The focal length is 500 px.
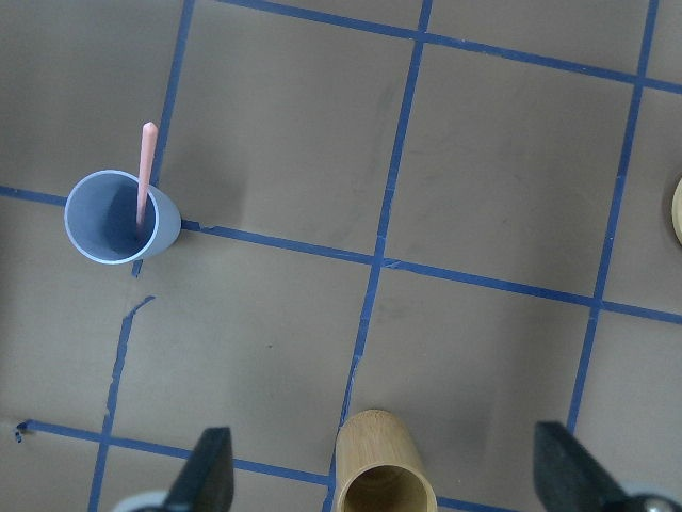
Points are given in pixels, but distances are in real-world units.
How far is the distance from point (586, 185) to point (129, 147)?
1.555 feet

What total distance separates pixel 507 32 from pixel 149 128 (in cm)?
37.1

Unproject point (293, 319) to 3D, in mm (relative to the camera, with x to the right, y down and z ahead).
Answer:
(-52, 66, 515)

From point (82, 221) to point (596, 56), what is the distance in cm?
52.4

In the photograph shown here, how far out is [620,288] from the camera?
51.6 cm

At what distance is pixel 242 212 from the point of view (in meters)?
0.512

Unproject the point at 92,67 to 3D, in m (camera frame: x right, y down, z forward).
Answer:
(-0.258, -0.194, 0.508)

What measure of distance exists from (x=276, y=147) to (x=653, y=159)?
1.284 feet

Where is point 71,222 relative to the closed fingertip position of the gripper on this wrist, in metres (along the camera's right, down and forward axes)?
(-0.239, -0.086, 0.254)

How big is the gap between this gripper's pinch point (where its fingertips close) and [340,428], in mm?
378

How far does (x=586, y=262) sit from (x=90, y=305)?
518mm

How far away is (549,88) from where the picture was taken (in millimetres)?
510

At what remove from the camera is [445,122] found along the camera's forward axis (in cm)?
51.1

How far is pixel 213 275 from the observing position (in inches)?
20.24

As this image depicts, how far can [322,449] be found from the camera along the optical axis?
51.9 cm

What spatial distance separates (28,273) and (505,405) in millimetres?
517

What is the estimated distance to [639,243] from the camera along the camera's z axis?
20.29 inches

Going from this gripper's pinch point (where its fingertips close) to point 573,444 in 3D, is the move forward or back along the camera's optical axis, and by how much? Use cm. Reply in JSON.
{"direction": "back", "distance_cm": 3.1}

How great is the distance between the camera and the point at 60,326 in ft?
1.691

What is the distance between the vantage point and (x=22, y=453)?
518 millimetres

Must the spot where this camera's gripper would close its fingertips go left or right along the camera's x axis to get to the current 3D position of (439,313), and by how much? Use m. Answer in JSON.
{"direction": "right", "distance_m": 0.088}

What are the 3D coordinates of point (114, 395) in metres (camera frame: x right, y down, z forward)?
(-0.239, 0.145, 0.517)
